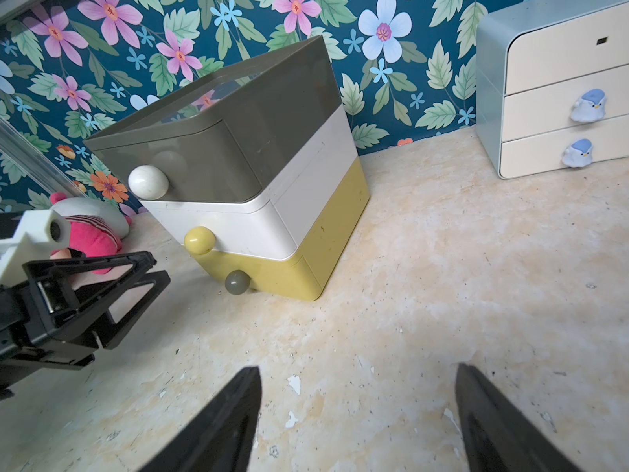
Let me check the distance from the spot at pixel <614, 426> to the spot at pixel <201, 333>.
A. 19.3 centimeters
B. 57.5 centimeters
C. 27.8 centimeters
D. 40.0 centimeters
D
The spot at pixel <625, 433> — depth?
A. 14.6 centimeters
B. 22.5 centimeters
A
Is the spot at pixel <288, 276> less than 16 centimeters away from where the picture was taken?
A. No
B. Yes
A
